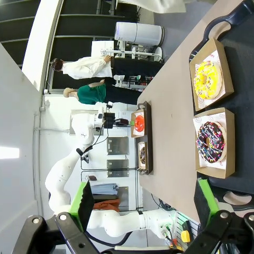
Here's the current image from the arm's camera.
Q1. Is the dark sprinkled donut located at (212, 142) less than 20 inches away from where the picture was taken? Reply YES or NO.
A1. YES.

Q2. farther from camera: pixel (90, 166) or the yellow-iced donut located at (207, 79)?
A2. Pixel (90, 166).

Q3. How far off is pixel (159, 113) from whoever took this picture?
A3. 33.5 inches.

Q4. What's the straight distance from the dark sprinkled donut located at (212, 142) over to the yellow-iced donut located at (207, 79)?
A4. 5.7 inches.

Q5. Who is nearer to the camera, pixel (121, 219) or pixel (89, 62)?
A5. Pixel (121, 219).

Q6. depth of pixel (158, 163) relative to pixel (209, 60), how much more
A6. 17.6 inches.

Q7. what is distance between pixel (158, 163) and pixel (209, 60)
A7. 21.8 inches.

